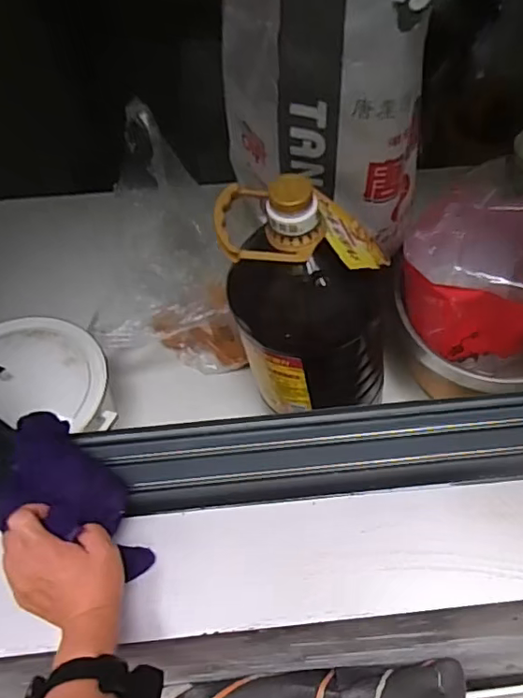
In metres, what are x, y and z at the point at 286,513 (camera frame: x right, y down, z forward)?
(0.027, 0.177, 0.561)

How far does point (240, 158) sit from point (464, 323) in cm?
31.6

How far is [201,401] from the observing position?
825 millimetres

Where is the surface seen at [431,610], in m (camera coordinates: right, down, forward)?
(0.170, 0.265, 0.487)

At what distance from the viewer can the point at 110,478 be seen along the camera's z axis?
58.6 centimetres

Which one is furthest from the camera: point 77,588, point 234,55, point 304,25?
point 234,55

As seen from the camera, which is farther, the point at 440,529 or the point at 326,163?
the point at 326,163

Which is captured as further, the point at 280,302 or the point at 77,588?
the point at 280,302

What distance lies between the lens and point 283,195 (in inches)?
21.60

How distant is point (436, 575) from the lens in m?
0.494

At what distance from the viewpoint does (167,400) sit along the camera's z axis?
2.732 feet

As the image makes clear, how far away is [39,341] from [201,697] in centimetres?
64.1

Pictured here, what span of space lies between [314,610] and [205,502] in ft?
0.542

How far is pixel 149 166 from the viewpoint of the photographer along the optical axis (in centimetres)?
82.1

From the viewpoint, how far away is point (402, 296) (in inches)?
28.16

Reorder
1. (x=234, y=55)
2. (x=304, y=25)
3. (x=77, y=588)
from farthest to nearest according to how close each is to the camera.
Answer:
(x=234, y=55) > (x=304, y=25) > (x=77, y=588)

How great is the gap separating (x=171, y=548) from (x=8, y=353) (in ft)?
1.150

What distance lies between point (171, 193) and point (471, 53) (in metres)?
1.633

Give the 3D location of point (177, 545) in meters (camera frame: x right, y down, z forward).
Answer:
(-0.086, 0.212, 0.571)

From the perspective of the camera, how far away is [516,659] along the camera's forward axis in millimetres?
1166

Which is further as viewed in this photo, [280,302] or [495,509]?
[280,302]

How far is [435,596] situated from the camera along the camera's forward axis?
0.488 m

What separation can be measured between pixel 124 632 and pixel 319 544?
0.213 m
